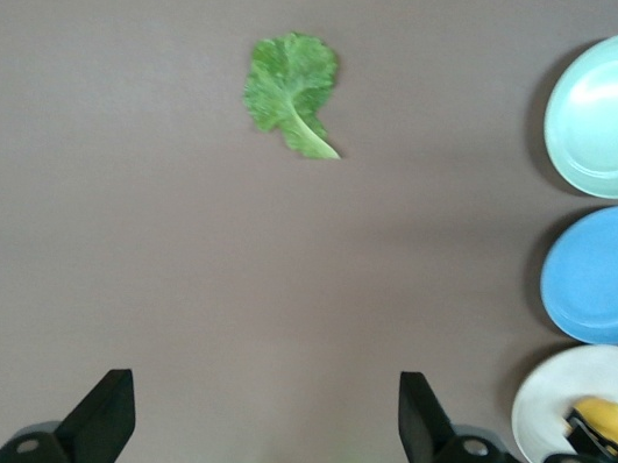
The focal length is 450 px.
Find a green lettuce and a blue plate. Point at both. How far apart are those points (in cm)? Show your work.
Green lettuce: at (291, 90), depth ≈ 57.3 cm
Blue plate: at (606, 273), depth ≈ 61.9 cm
Offset in the image plane ≈ 49.7 cm
Depth offset = 61.9 − 57.3 = 4.6 cm
Distance = √(offset in the image plane² + depth offset²) = √(49.7² + 4.6²) = 49.9 cm
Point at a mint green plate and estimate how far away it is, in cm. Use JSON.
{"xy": [609, 119], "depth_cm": 56.5}
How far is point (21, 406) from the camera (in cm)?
72.2
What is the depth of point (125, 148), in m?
0.61
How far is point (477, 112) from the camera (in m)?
0.58
